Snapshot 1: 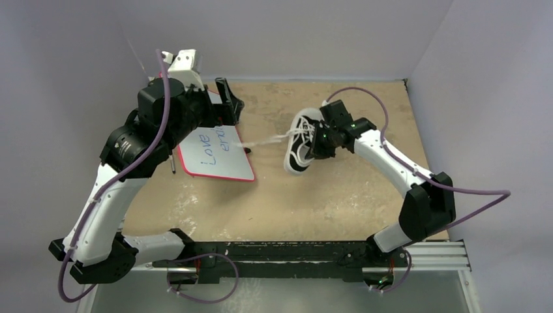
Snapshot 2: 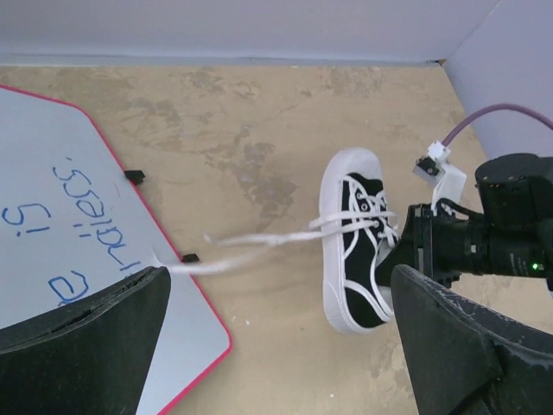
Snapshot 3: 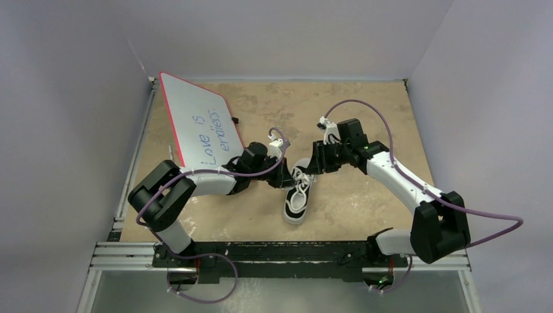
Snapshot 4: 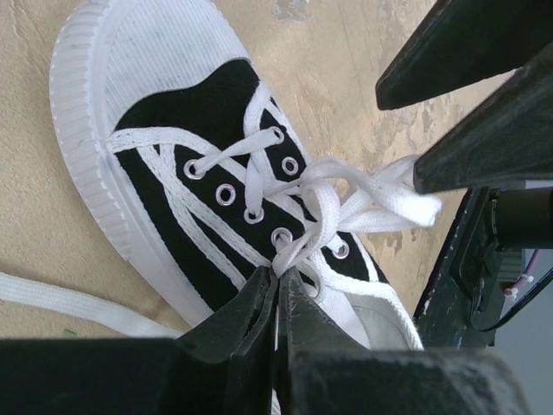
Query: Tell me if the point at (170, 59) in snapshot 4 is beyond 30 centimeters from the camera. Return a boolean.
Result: False
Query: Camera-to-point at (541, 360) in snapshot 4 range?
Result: 46.1 centimeters.
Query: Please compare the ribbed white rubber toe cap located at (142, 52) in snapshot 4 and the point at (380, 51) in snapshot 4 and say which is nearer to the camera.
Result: The ribbed white rubber toe cap located at (142, 52) in snapshot 4.
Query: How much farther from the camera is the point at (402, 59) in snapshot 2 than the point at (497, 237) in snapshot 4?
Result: 49.9 centimeters.
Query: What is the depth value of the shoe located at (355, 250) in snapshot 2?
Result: 43.6 centimeters.
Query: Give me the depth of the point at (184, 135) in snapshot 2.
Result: 63.8 centimeters.
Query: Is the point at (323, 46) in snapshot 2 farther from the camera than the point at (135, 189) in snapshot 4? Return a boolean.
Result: True
